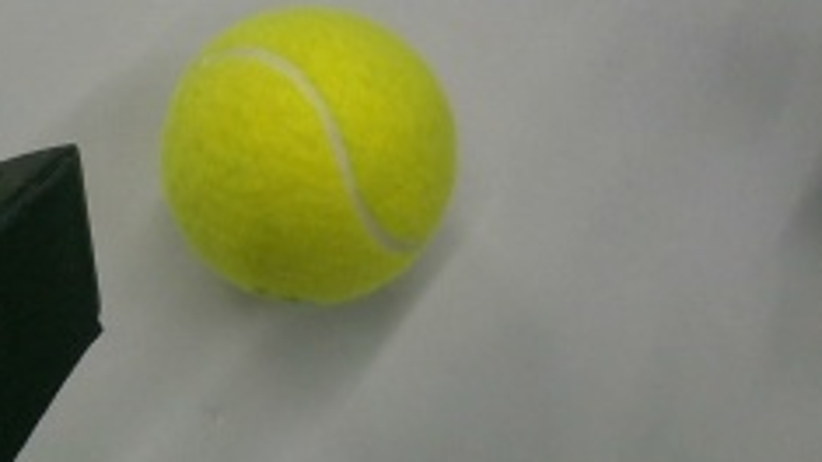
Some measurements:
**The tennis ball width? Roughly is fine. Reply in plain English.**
Best guess: 6 centimeters.

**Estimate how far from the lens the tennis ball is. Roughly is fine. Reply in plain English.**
The tennis ball sits about 14 centimeters away.

